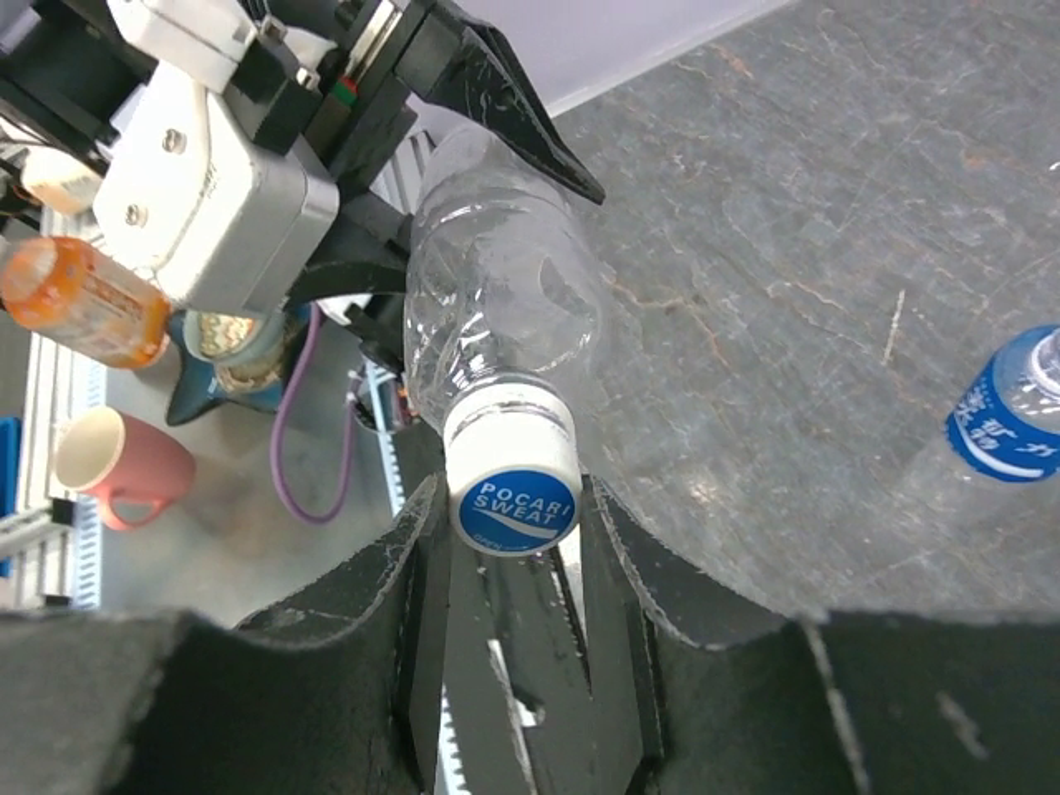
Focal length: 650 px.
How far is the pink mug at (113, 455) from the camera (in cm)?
60.4
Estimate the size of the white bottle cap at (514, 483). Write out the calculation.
Physical span: about 3.8 cm
Endpoints: (504, 382), (521, 554)
Span in the image = sqrt((521 - 504)^2 + (554 - 382)^2) = 173 px
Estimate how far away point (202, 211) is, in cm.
13.4
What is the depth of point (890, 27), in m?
0.613
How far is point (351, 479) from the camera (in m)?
0.620
